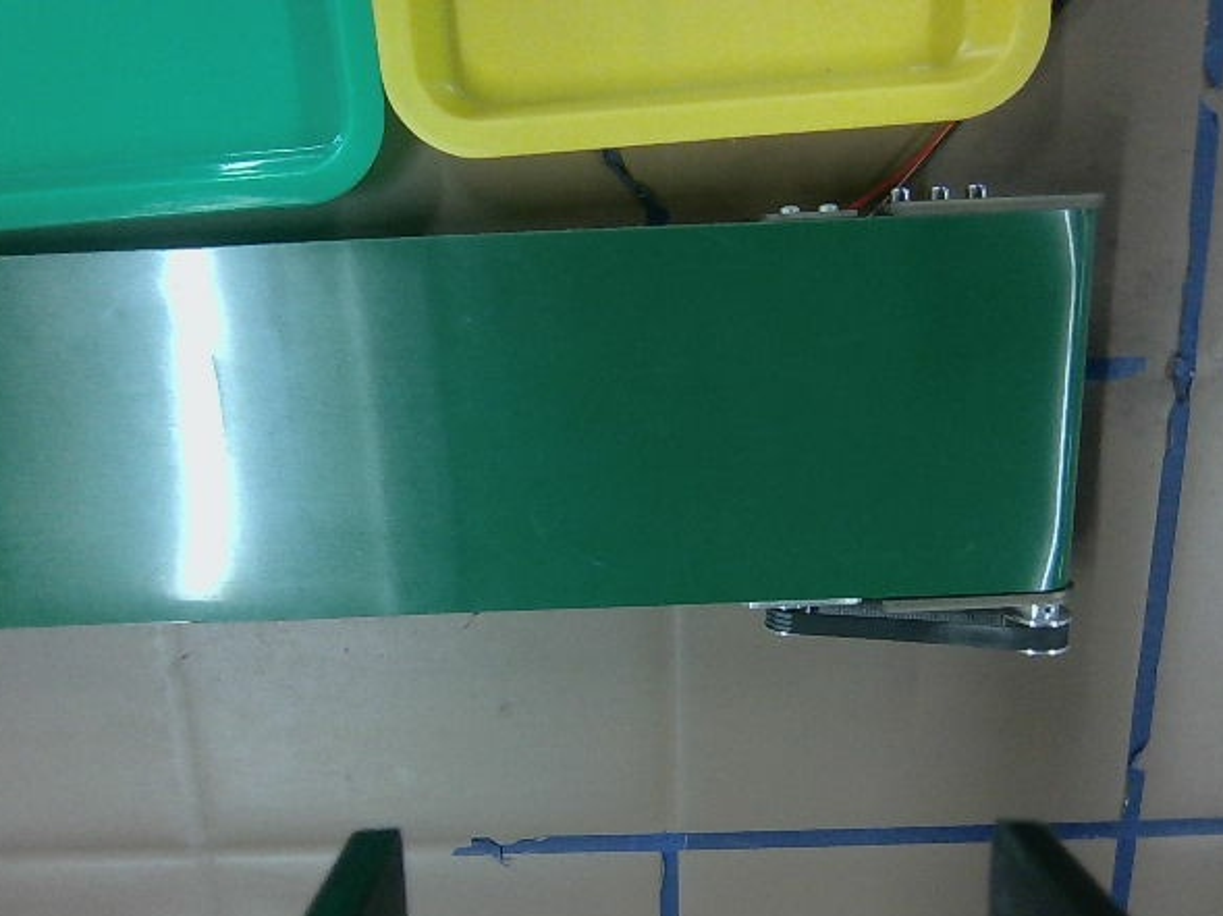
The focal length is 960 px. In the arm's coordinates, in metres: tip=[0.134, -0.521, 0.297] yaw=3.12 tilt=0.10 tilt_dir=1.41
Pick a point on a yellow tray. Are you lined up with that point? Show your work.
Yellow tray: at (495, 77)
Where the gripper would land: (660, 536)
Offset right in the picture ≈ -0.067 m
Offset up in the picture ≈ 0.186 m
Picture right, in the arm's axes = (cos(yaw), sin(yaw)) = (cos(3.12), sin(3.12)) = (-1.000, 0.022)
Picture up, in the arm's axes = (-sin(yaw), cos(yaw)) = (-0.022, -1.000)
Move = offset right · picture right + offset up · picture up = -0.067 · (-1.000, 0.022) + 0.186 · (-0.022, -1.000) = (0.063, -0.187) m
Target = tip + move = (0.134, -0.521) + (0.063, -0.187) = (0.197, -0.708) m
Distance to move = √(0.063² + (-0.187)²) = 0.197 m
Lined up (within 0.02 m)? 0.197 ≥ 0.02, so no
